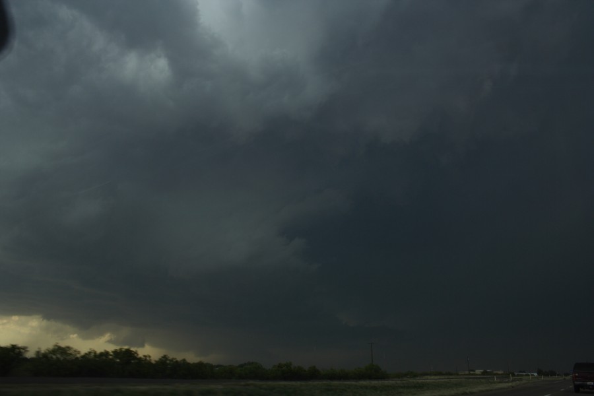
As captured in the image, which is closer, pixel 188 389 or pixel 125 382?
pixel 188 389

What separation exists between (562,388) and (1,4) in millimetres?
64498

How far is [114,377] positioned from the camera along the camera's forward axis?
54.1 metres

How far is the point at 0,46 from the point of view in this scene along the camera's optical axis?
7.77 meters

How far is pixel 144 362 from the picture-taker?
61.5m

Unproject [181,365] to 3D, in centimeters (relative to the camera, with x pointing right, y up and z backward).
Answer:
(-1654, -2412, -6750)

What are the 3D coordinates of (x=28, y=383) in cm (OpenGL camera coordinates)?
(-1840, -1266, -3216)

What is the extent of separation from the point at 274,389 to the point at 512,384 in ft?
179

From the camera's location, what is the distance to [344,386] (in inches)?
2137

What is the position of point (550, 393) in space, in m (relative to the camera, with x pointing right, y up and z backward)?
(22.69, -17.50, -42.03)

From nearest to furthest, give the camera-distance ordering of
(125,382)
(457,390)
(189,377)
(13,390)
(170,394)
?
1. (13,390)
2. (170,394)
3. (125,382)
4. (457,390)
5. (189,377)

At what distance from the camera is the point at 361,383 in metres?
64.8

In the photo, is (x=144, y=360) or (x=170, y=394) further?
(x=144, y=360)

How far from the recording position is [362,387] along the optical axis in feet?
171

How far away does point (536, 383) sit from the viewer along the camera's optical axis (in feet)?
260

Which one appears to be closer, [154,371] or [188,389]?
[188,389]

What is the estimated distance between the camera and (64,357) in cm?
4919

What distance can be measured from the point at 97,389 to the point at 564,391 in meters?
44.4

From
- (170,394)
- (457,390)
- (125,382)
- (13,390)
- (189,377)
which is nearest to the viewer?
(13,390)

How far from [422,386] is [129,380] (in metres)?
39.7

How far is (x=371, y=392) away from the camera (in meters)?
47.1

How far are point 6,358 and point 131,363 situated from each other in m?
17.8

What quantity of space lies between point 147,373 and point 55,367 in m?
15.2
